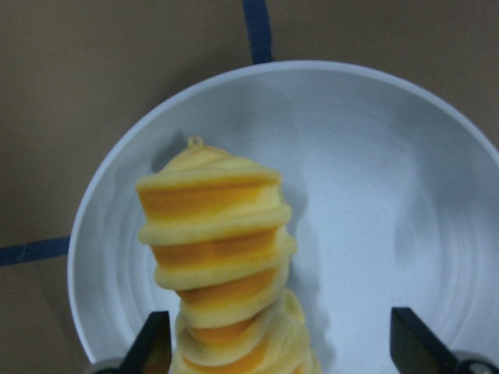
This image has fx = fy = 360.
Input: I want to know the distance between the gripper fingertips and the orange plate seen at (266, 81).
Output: I don't see an orange plate.
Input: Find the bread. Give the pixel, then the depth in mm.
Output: (219, 257), 126 millimetres
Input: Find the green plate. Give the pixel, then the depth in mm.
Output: I don't see a green plate.
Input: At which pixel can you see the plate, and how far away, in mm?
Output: (374, 195), 169 millimetres
